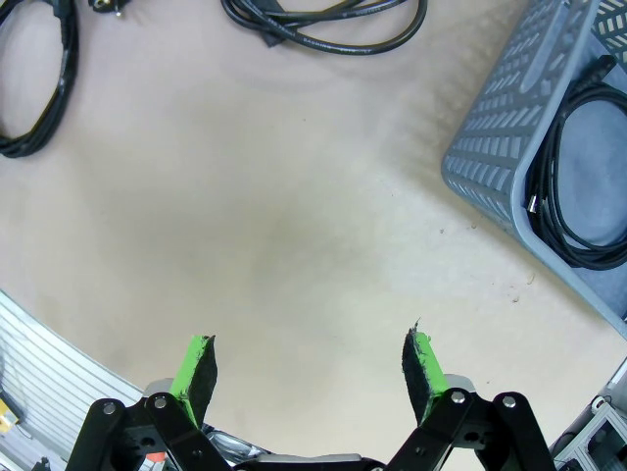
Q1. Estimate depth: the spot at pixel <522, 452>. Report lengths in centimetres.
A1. 6.3 cm.

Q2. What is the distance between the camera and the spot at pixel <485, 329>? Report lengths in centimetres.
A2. 27.8 cm.

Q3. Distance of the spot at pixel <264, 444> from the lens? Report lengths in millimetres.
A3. 323 mm.

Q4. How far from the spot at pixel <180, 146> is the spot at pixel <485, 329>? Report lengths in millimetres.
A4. 289 mm.

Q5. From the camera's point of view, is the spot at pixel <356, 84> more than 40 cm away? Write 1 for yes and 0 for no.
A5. 0

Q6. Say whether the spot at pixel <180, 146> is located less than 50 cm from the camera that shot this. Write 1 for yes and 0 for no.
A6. 1

